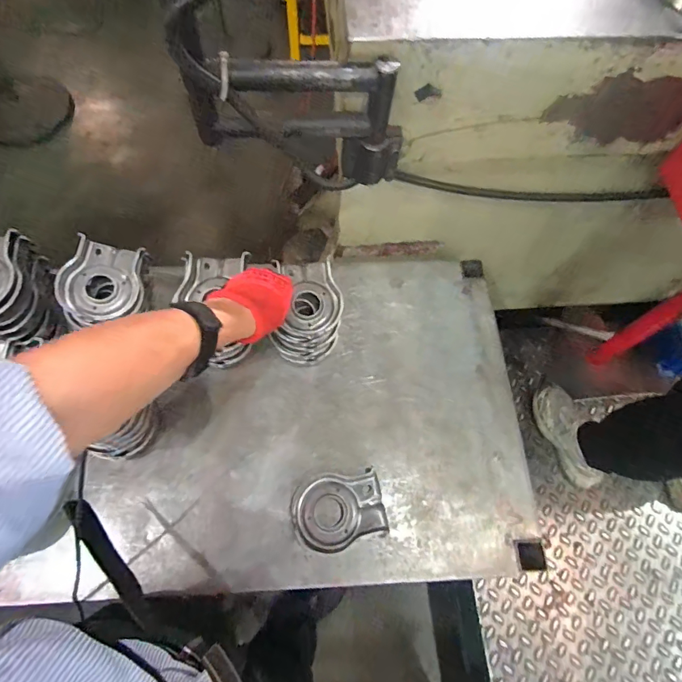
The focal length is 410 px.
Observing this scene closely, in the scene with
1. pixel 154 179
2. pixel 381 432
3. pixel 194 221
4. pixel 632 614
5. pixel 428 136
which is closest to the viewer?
pixel 428 136

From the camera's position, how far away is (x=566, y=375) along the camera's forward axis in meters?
1.15

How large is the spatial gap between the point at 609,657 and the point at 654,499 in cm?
37.6

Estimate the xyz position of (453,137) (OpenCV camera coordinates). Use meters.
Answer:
(0.144, -0.260, 0.524)

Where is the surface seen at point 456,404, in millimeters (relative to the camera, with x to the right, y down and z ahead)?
(181, 100, 641)

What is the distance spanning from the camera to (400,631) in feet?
3.85

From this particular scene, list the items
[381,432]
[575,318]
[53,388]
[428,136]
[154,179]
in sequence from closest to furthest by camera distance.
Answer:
1. [53,388]
2. [428,136]
3. [381,432]
4. [575,318]
5. [154,179]

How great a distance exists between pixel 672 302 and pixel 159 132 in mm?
2050

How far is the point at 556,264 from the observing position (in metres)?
0.91

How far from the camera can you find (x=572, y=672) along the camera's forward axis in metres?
0.87

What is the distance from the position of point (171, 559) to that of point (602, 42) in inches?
30.76

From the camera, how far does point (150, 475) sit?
0.58 meters

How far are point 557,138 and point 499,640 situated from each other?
990 mm

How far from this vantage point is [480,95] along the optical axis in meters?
0.47

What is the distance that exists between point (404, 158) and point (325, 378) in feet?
1.11

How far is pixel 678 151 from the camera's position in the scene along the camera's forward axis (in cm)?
54.0

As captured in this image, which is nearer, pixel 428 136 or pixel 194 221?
pixel 428 136

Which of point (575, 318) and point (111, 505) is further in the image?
point (575, 318)

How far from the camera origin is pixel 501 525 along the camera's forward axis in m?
0.57

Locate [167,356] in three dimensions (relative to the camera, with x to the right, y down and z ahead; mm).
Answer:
(-144, 13, 339)

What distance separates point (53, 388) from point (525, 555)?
0.59 metres

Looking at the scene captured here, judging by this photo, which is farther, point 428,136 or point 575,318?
point 575,318

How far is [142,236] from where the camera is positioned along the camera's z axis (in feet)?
6.89
